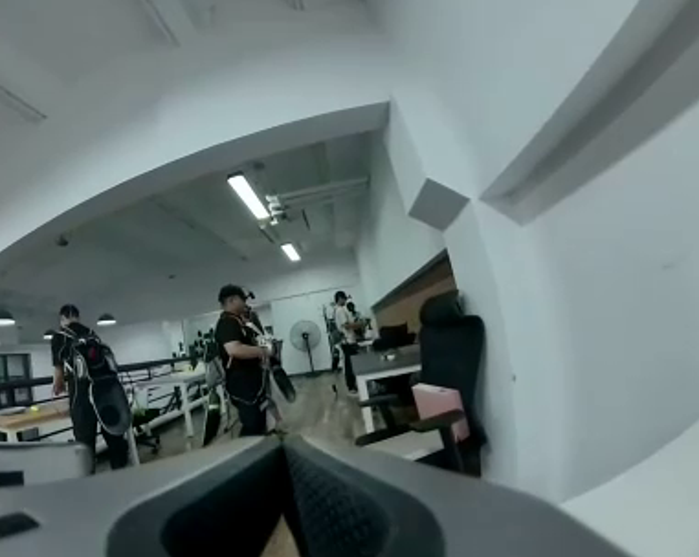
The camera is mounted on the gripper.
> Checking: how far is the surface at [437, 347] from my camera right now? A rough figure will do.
~1.48 m
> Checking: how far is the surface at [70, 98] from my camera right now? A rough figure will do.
~1.43 m
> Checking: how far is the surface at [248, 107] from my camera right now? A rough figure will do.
~1.35 m
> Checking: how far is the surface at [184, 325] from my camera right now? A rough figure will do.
~4.13 m
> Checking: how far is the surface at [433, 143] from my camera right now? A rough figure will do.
~1.21 m
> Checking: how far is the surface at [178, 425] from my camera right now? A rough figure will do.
~3.01 m
